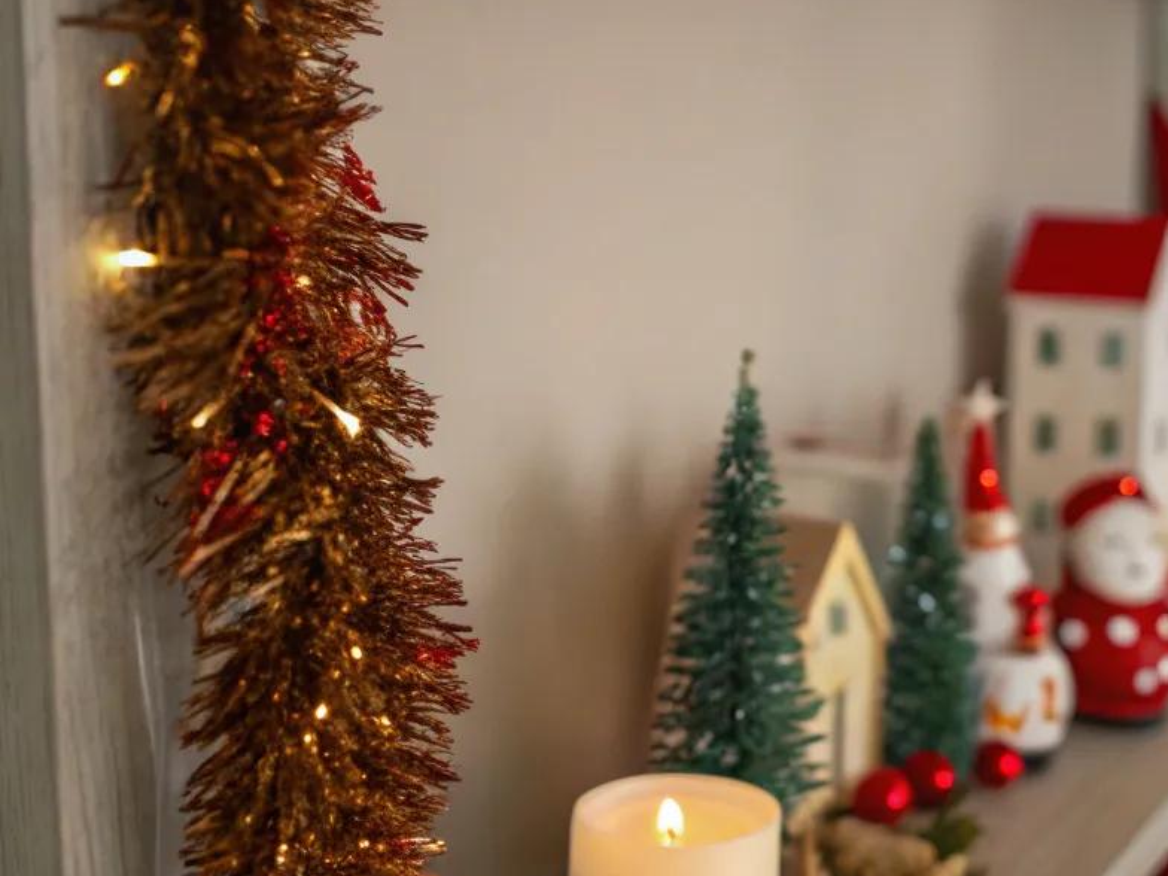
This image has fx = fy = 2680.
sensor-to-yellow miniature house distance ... 90.7 cm
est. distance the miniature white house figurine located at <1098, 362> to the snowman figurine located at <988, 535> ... 13.6 cm
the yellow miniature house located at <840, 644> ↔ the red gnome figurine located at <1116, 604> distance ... 17.5 cm
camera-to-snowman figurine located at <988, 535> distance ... 99.9 cm
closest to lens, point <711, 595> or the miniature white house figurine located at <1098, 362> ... point <711, 595>
